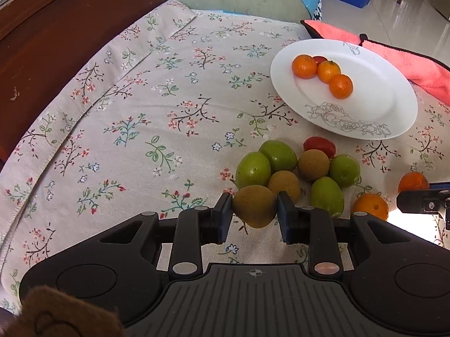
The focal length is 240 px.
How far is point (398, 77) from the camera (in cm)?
30.8
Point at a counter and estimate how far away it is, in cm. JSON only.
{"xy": [132, 97], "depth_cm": 27.0}
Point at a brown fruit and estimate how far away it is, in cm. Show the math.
Position in the image: (255, 206)
Edges: (240, 189), (271, 221)
Span in pixels = sqrt((271 - 240)^2 + (221 - 189)^2) = 45 px
True span: about 2.7 cm
Distance = focal length * true span / span in pixels = 240 * 2.7 / 45 = 14.4 cm
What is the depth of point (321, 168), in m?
0.197
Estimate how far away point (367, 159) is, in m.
0.232
